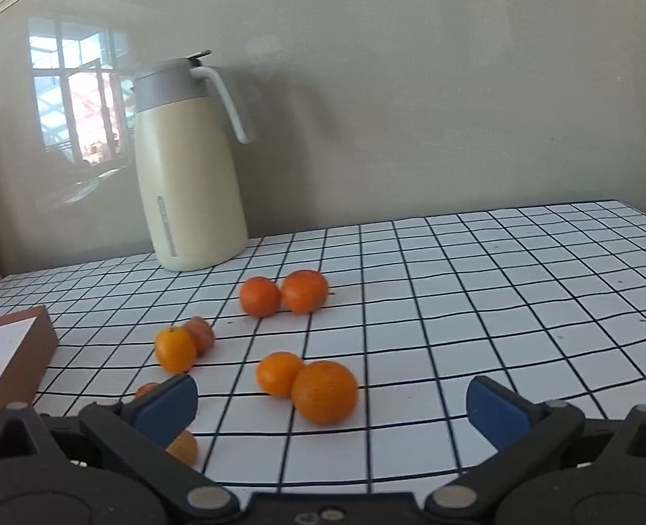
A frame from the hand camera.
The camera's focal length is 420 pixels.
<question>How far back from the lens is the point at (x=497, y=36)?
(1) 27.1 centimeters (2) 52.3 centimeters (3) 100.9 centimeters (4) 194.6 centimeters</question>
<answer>(2) 52.3 centimeters</answer>
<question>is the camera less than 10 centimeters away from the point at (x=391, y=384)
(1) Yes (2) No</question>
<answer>(2) No</answer>
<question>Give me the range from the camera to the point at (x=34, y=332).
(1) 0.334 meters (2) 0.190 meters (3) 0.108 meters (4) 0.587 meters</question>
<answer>(1) 0.334 meters</answer>
